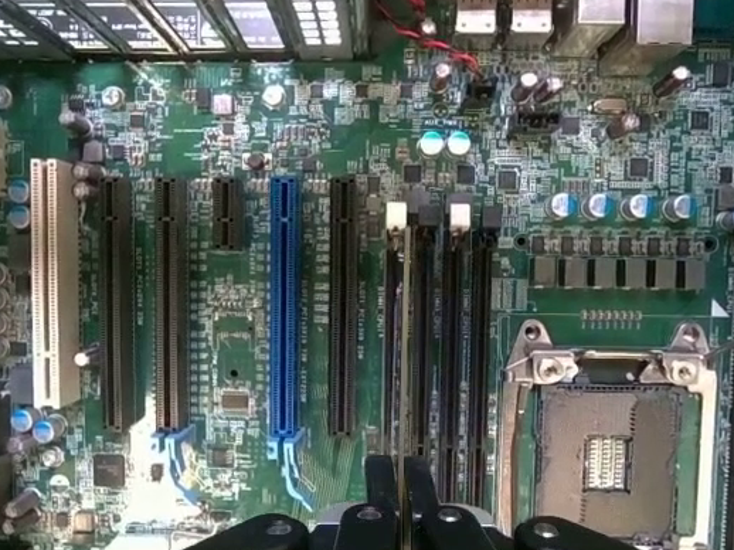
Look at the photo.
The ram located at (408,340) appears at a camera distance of 20cm.
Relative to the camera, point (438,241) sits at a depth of 20cm.
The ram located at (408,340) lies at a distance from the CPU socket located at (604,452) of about 8cm.
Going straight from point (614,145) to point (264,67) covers 13cm.
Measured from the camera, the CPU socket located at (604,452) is 20cm away.
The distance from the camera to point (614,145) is 20cm.
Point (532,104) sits 20cm from the camera.
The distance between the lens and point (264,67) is 20cm.
